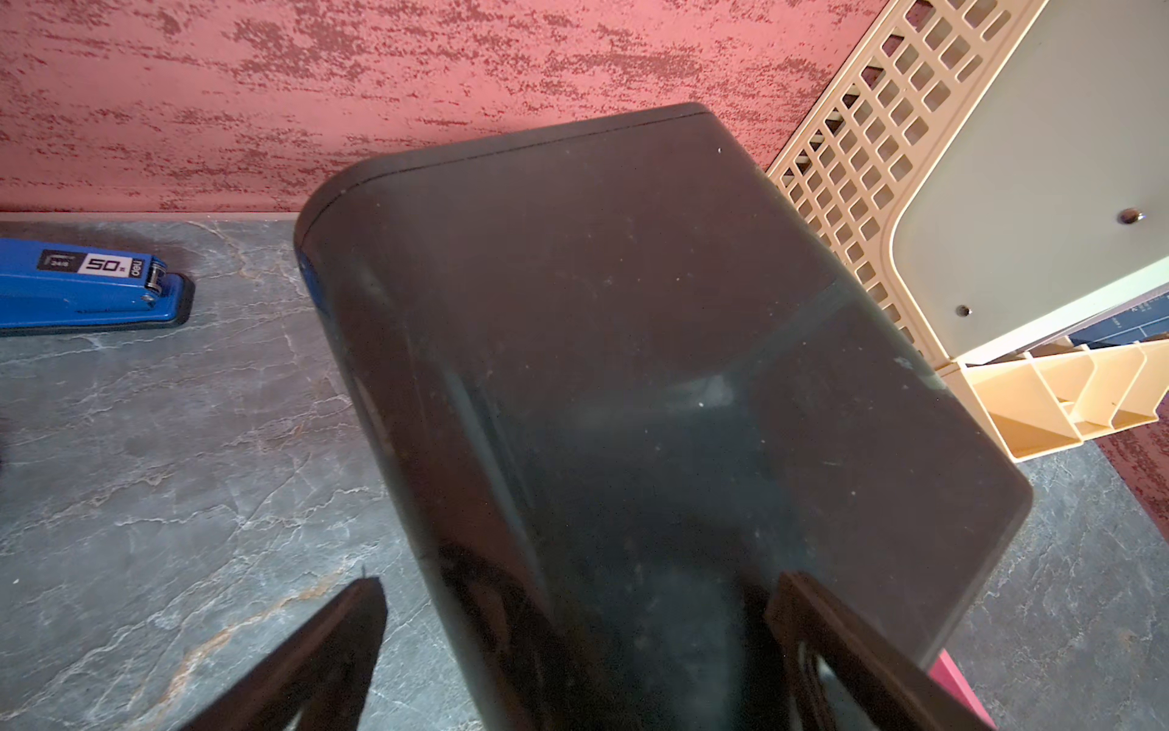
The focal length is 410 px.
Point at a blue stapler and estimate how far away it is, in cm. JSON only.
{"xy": [111, 285], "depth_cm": 23.4}
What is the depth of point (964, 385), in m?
0.293
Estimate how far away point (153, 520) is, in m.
0.222
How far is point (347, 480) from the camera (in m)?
0.253
